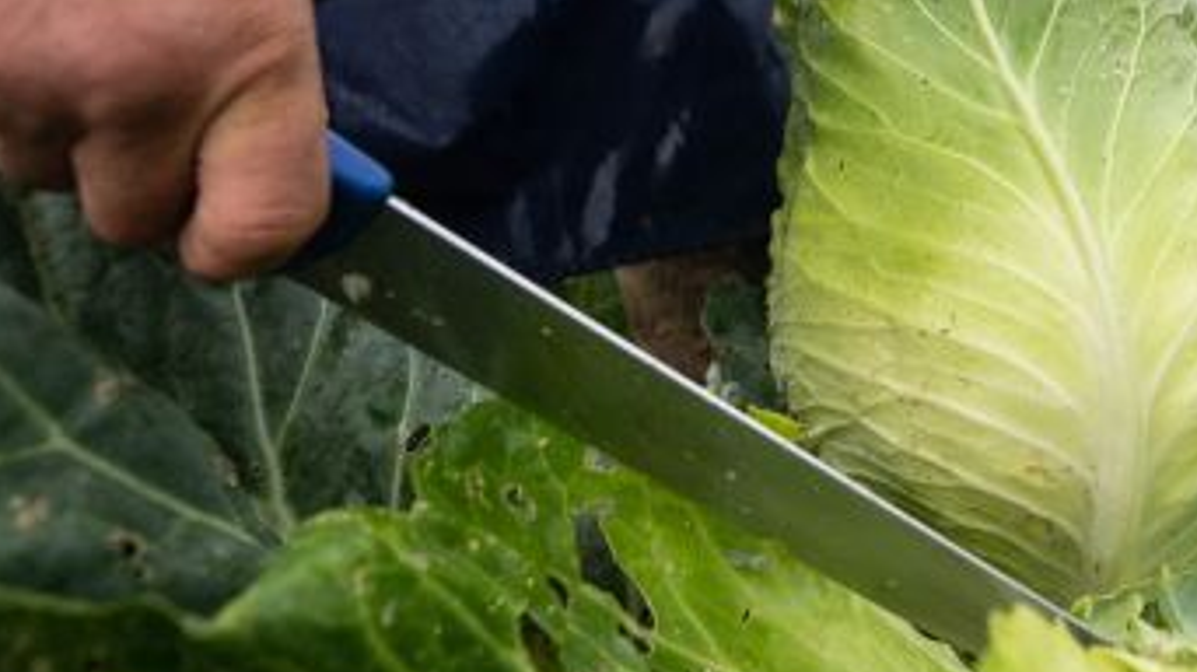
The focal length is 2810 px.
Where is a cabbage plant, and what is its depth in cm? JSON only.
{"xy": [1027, 197], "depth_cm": 84.0}
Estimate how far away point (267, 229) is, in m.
0.682
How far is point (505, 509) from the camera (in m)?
0.734
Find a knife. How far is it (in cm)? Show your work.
Pixel: (638, 407)
Opposite edges: (323, 225), (1093, 638)
Size in pixels = sqrt((1093 - 323)**2 + (638 - 225)**2) = 874 px
Real size ~ 22.7 cm
Distance = focal length * real size / size in pixels = 2810 * 22.7 / 874 = 73.0 cm
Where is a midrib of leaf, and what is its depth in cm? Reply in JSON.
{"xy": [1093, 253], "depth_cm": 83.4}
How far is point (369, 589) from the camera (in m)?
0.675
